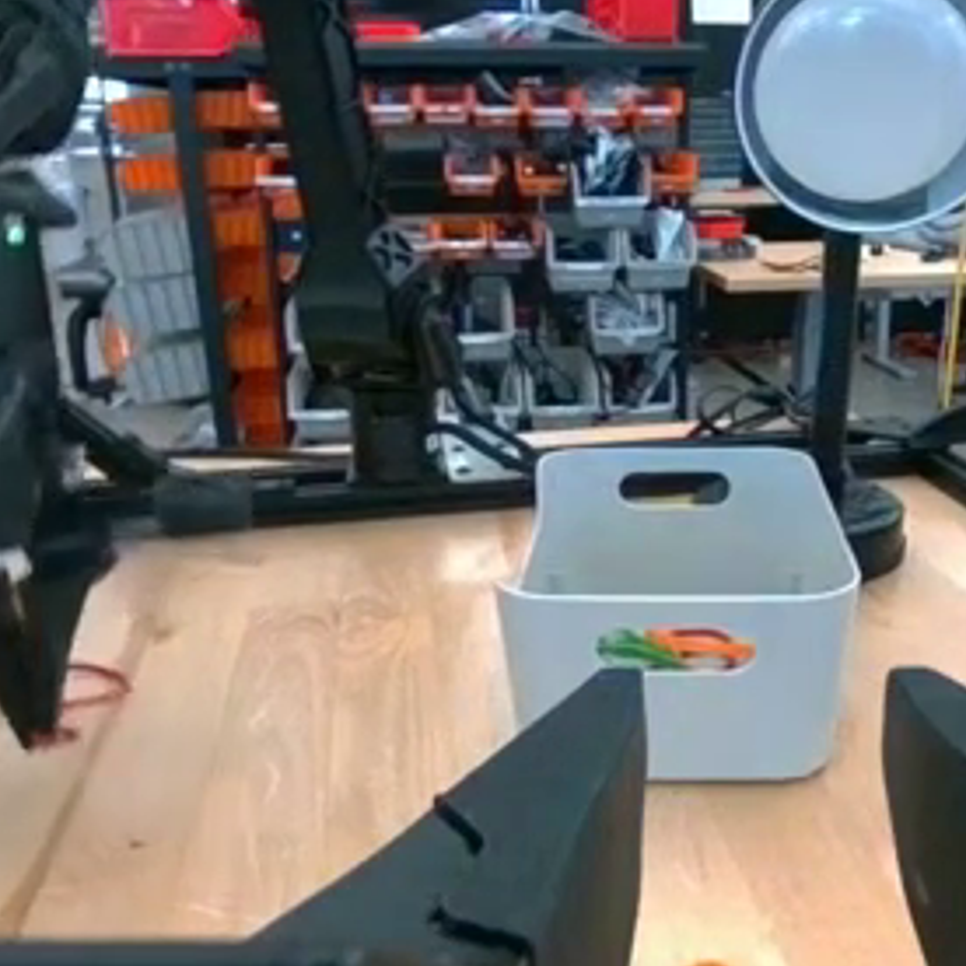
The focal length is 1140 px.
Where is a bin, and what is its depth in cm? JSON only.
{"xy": [719, 565], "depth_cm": 59.6}
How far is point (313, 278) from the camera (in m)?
0.661
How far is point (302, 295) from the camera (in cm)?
66.7
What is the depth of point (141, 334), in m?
2.827
